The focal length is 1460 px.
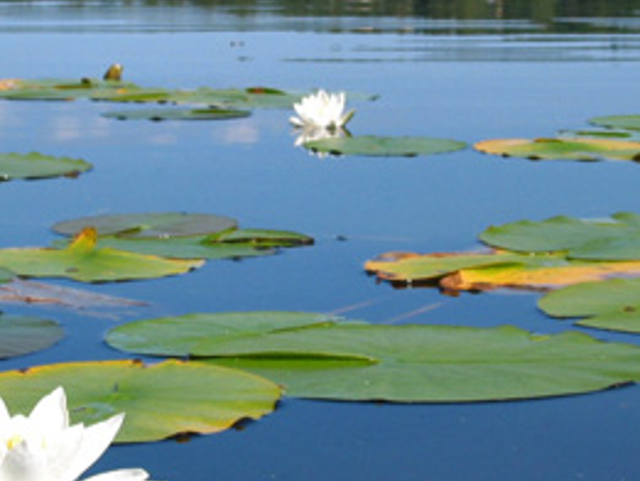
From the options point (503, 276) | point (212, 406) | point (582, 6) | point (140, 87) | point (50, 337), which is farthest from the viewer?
point (582, 6)

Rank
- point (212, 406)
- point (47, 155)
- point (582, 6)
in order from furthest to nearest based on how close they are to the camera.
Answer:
point (582, 6)
point (47, 155)
point (212, 406)

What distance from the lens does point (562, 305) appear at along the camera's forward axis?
151 inches

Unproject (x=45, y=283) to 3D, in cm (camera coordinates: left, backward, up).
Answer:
(78, -414, -12)

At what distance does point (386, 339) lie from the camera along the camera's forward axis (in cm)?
342

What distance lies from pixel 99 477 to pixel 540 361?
1.20m

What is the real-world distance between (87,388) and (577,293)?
1.50 metres

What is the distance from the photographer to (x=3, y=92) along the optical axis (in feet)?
30.3

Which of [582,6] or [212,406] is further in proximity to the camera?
[582,6]

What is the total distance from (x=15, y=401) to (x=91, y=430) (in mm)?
569

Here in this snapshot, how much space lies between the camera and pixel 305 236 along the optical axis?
4.81 meters

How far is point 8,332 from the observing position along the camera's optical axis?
3.58 meters

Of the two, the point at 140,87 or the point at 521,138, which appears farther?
the point at 140,87

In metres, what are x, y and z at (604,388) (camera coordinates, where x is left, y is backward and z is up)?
(-0.62, -3.18, -0.32)

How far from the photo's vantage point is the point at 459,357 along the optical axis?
3.28 meters

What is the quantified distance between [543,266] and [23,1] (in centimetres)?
1894

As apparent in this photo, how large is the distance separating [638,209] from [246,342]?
254 centimetres

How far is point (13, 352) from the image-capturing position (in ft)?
11.3

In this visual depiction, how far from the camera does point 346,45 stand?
13710 millimetres

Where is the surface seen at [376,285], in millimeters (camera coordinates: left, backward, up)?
(-164, -4239, -131)

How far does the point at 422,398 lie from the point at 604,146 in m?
3.92

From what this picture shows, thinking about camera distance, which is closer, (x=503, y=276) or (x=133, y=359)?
(x=133, y=359)

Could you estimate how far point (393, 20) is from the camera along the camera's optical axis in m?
17.5
